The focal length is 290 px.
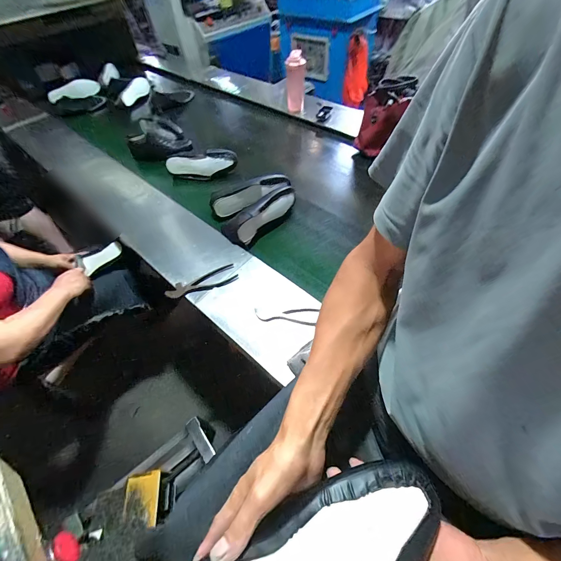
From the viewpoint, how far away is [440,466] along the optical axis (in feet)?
1.07

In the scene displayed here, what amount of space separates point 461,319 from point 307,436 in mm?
201

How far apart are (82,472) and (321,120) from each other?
1.83 m

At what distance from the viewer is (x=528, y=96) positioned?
18.0 cm

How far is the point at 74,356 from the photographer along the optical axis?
996 mm

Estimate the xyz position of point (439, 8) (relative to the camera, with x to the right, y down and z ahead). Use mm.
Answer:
(799, -1365, 1433)

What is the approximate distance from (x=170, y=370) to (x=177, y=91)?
1638mm

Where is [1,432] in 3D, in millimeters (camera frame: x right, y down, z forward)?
(-974, 531, 997)

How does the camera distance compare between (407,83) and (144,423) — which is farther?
(144,423)

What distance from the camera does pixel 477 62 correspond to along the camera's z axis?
0.638ft

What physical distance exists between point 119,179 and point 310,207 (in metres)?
1.09

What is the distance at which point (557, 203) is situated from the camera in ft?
0.58

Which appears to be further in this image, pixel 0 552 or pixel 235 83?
pixel 235 83

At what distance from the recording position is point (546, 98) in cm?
17.2

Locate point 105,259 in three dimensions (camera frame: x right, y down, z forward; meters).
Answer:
(-0.634, -0.075, 1.033)

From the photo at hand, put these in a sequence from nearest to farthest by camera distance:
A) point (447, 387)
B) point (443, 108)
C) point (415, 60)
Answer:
1. point (443, 108)
2. point (447, 387)
3. point (415, 60)

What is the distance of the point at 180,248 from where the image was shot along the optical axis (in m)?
0.89

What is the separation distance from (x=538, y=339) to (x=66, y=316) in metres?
1.17

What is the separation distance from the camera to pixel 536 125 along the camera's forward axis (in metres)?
0.18

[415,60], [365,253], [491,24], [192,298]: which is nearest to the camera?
[491,24]

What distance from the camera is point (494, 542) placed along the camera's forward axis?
0.927ft

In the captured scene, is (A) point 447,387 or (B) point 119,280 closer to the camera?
(A) point 447,387

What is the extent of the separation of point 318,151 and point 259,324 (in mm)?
1103
